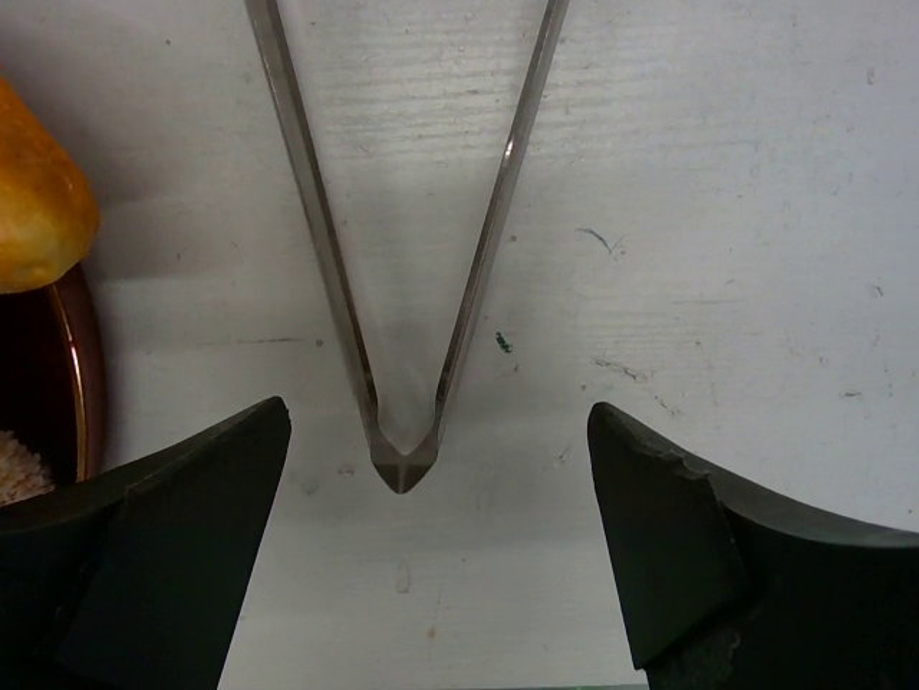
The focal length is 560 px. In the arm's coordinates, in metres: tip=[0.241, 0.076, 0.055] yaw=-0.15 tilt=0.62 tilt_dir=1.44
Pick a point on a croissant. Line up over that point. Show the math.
Croissant: pixel (49, 212)
Where the gripper would land: (443, 366)
Offset right in the picture ≈ -0.076 m
Offset up in the picture ≈ 0.053 m
Picture right, in the arm's axes = (cos(yaw), sin(yaw)) = (cos(-0.15), sin(-0.15)) = (0.989, -0.149)
Picture up, in the arm's axes = (-sin(yaw), cos(yaw)) = (0.149, 0.989)
Move = offset right · picture right + offset up · picture up = -0.076 · (0.989, -0.149) + 0.053 · (0.149, 0.989) = (-0.067, 0.064) m
Goal = tip + move = (0.241, 0.076) + (-0.067, 0.064) = (0.174, 0.140) m
Distance to move = √((-0.067)² + 0.064²) = 0.093 m
Lined up already (within 0.02 m)? 0.093 ≥ 0.02, so no
